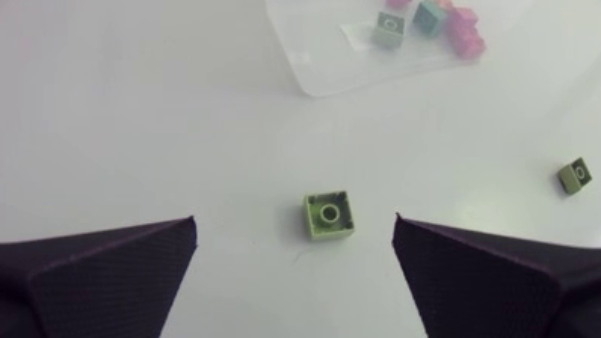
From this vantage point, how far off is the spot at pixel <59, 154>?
The camera is 26.1 cm from the spot at pixel <59, 154>.
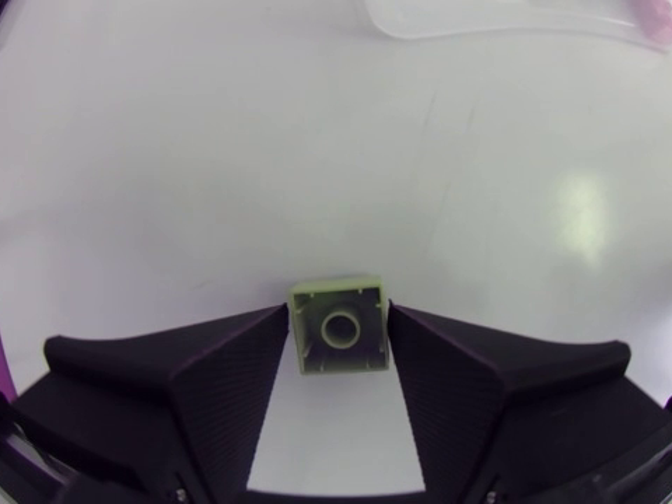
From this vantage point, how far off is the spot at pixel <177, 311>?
The camera is 13.6 cm from the spot at pixel <177, 311>.
